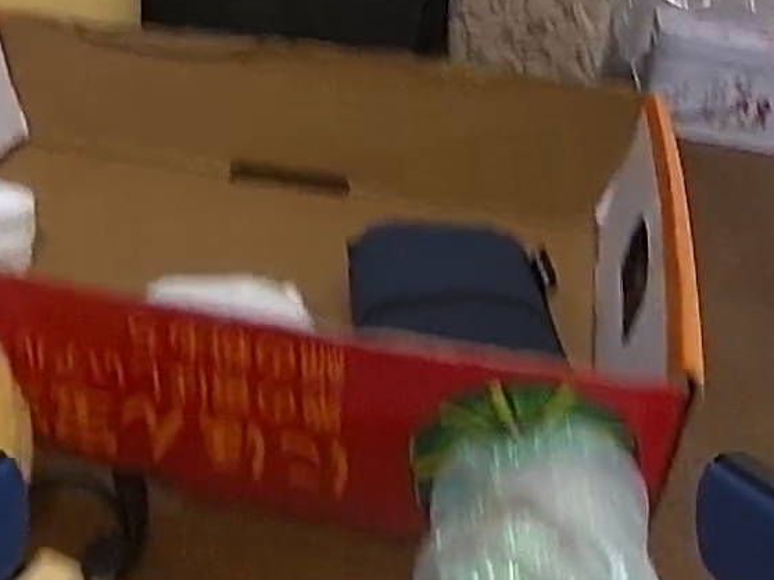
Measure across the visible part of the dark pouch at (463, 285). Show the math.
Real size ≈ 7.5 cm
Edge pixels: (347, 269), (551, 297)
Size in pixels = sqrt((551 - 347)^2 + (297 - 269)^2) = 206 px
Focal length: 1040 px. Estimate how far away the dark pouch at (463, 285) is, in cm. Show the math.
Depth = focal length * real size / size in pixels = 1040 * 7.5 / 206 = 37.9 cm
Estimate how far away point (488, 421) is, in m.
0.254
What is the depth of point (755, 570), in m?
0.112
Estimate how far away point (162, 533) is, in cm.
28.2
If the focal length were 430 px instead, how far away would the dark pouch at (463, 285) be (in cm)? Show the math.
Depth = focal length * real size / size in pixels = 430 * 7.5 / 206 = 15.7 cm
